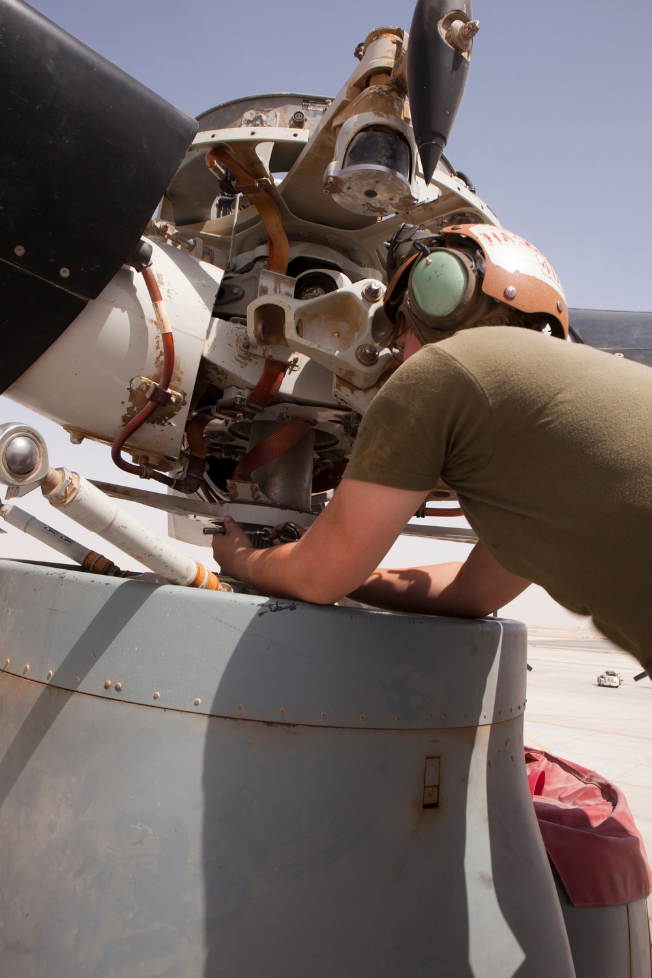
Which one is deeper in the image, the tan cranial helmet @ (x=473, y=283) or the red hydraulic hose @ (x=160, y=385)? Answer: The red hydraulic hose
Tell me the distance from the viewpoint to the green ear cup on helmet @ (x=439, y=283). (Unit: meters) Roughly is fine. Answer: 1.3 m
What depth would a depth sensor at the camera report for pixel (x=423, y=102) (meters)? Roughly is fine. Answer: 1.5 m
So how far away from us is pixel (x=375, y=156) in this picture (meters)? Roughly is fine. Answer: 1.5 m
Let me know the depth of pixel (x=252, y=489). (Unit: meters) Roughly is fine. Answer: 1.9 m
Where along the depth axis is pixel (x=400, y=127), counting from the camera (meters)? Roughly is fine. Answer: 1.5 m
